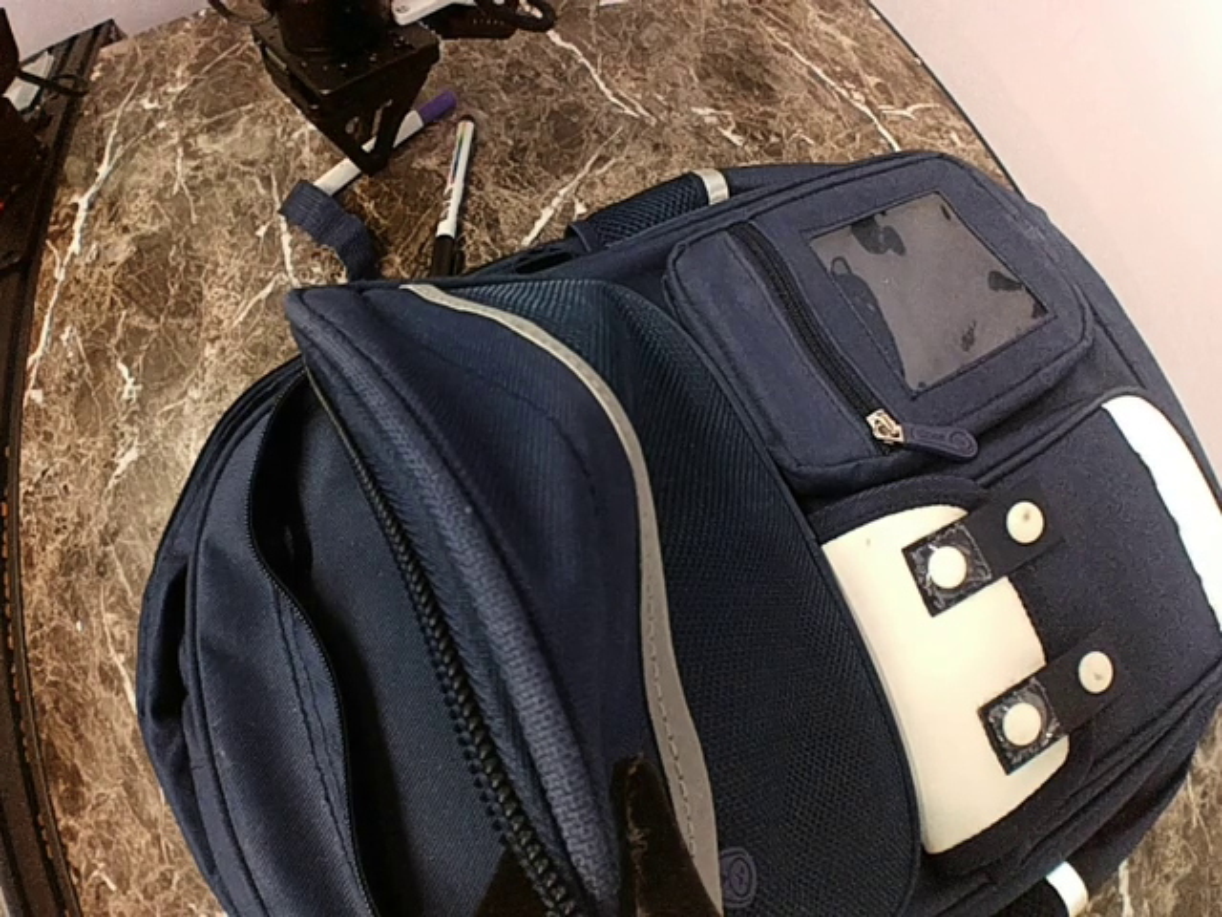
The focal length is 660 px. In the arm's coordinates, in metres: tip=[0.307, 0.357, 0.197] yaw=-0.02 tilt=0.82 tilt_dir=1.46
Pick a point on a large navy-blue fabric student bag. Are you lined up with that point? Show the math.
Large navy-blue fabric student bag: at (821, 556)
Where the gripper would land if lowered vertically: (595, 791)
Offset right in the image ≈ 0.075 m
Offset up in the image ≈ 0.055 m
Image right, in the arm's axes = (cos(yaw), sin(yaw)) = (cos(-0.02), sin(-0.02)) = (1.000, -0.020)
Image up, in the arm's axes = (-sin(yaw), cos(yaw)) = (0.020, 1.000)
Move = offset right × image right + offset up × image up = 0.075 × (1.000, -0.020) + 0.055 × (0.020, 1.000) = (0.076, 0.053) m
Target = tip + move = (0.307, 0.357) + (0.076, 0.053) = (0.383, 0.410) m
Distance to move = √(0.076² + 0.053²) = 0.093 m
Lined up (within 0.02 m)? 0.093 ≥ 0.02, so no
